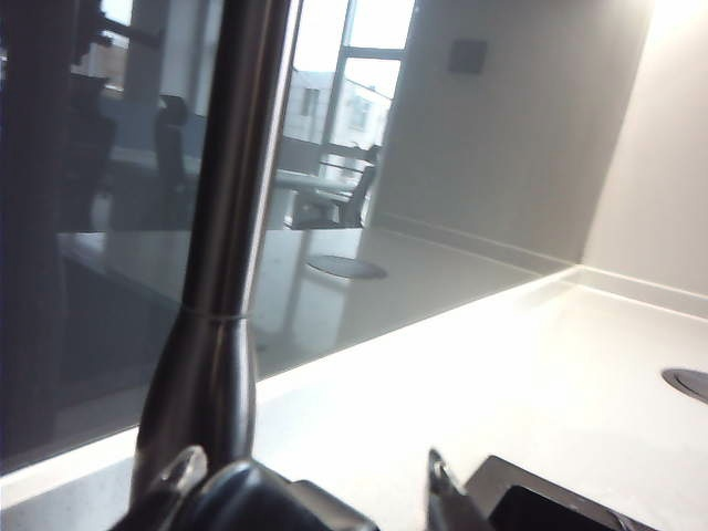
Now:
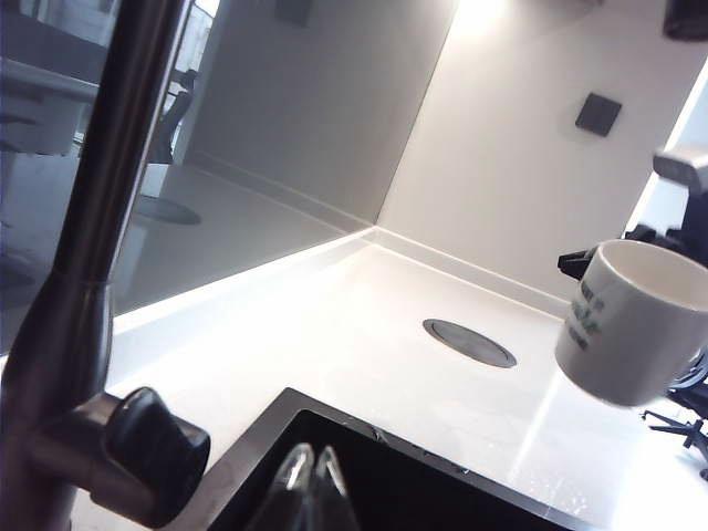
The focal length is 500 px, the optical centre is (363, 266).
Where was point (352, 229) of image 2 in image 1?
[550, 271]
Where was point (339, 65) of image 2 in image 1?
[516, 83]
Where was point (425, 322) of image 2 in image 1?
[664, 373]
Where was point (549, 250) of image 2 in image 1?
out of view
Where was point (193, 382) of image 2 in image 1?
[378, 445]
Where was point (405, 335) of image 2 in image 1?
[640, 390]
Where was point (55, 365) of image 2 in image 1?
[187, 422]
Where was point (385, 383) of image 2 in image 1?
[623, 453]
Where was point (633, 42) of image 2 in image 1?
out of view
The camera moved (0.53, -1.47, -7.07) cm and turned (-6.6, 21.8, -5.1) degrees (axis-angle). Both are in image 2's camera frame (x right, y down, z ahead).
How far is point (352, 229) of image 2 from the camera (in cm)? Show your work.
Match in image 1: (550, 271)
Lens distortion: small
Corrected for the turn = (550, 271) rotated by (6.6, -21.8, 5.1) degrees = (353, 222)
Shift in y = 222 - 229 = -7 px, too small to triangulate
Depth by eye ≈ 112.4 cm
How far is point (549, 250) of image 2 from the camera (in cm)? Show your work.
Match in image 1: out of view, so can't triangulate
Depth by eye ≈ 128.3 cm
